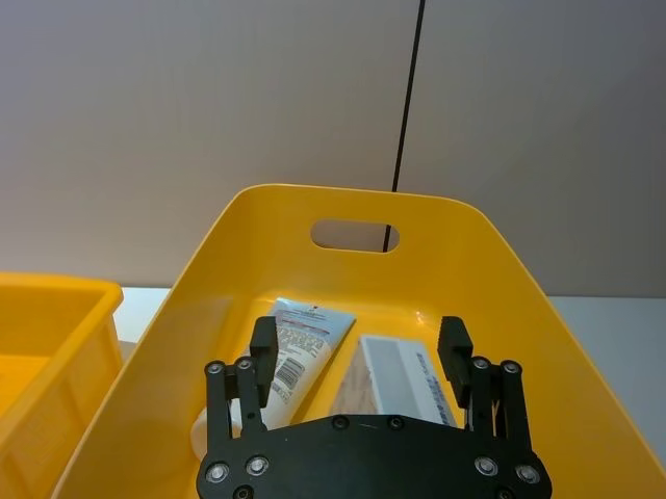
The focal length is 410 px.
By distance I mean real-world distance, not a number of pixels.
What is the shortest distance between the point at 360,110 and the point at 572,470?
0.27 m

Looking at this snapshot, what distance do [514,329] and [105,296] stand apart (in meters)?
0.27

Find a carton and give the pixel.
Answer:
(396, 376)

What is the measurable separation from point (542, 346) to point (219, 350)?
0.698 feet

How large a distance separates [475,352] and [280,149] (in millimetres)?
226

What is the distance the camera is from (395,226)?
36.1 cm

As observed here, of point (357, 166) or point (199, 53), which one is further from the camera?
point (357, 166)

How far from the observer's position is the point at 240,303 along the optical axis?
35.7 cm

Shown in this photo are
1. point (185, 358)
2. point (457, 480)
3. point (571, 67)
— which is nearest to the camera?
point (457, 480)

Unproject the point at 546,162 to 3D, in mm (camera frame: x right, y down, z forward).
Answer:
(187, -77, 360)

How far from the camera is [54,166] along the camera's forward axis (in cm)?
34.0

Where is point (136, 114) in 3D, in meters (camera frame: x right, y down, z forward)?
(-0.157, -0.107, 0.322)

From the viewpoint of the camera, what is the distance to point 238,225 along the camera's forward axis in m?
0.32

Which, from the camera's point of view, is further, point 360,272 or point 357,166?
point 360,272

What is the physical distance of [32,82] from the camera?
12.06 inches

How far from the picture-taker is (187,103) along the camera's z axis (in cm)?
32.1

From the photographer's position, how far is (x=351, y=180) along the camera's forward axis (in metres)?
0.36

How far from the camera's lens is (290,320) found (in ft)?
1.14

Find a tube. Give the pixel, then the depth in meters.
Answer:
[296,343], 0.304 meters
